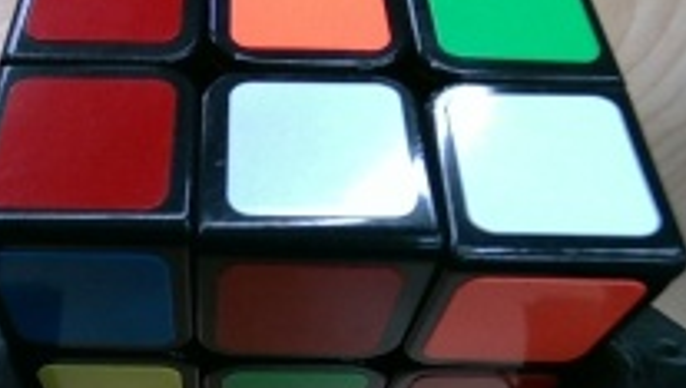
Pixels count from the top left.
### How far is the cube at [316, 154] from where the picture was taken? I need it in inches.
2.6

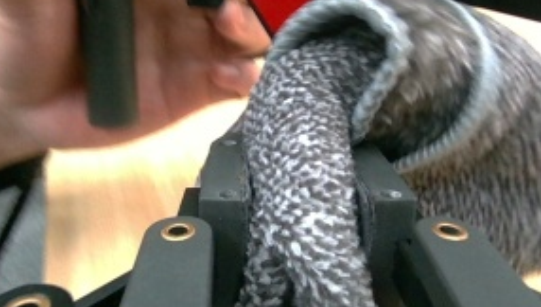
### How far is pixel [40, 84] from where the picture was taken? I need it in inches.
7.3

